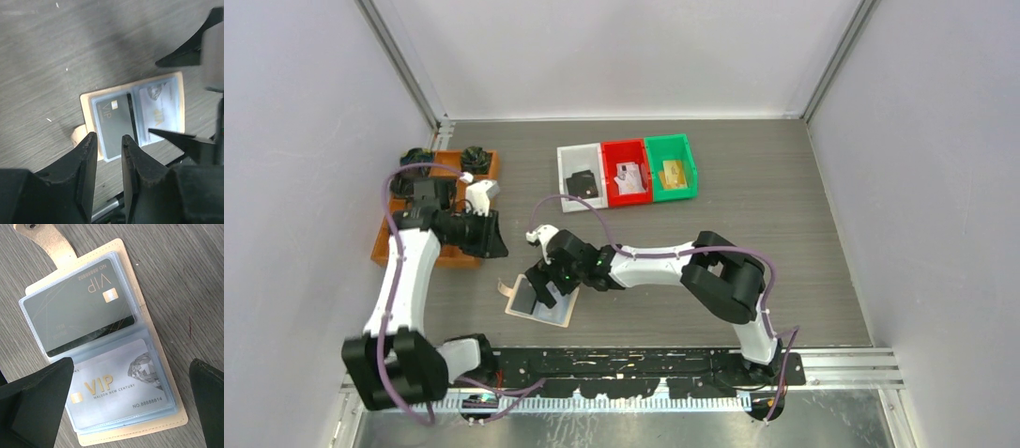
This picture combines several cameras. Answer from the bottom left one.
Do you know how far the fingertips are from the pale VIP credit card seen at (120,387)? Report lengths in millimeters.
26 mm

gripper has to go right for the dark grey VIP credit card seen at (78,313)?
Nope

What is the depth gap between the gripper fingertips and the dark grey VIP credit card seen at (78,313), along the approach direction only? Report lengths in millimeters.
40 mm

